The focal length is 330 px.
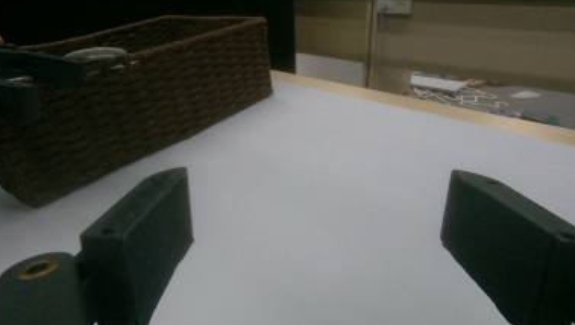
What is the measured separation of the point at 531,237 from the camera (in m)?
0.070

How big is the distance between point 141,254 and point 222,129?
40.1 cm

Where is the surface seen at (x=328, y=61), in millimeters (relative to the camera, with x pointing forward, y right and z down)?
(1729, 214, -529)

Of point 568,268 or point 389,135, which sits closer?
point 568,268

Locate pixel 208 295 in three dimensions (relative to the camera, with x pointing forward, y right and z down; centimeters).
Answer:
(23.5, -5.6, 9.5)

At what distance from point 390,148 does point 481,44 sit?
1275mm

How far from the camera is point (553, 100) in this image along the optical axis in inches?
78.07

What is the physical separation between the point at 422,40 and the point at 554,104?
1113 millimetres

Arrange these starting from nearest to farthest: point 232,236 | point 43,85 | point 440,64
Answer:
point 232,236
point 43,85
point 440,64

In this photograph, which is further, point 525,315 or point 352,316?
point 352,316

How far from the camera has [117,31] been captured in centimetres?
55.5

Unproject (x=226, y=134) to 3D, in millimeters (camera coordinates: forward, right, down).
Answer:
(449, -83, -38)

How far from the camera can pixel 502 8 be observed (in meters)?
1.251

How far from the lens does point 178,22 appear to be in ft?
1.986

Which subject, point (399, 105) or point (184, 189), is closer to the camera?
point (184, 189)

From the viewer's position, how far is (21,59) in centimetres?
26.0

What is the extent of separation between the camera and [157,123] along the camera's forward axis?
407 millimetres

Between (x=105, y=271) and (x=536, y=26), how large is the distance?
1.617 metres

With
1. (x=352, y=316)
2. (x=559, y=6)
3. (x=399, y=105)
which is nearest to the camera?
(x=352, y=316)

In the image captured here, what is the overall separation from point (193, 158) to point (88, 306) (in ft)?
1.136

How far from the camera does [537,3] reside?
3.925 ft

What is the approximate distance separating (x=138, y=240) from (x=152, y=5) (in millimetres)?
859

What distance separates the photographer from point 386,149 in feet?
1.272
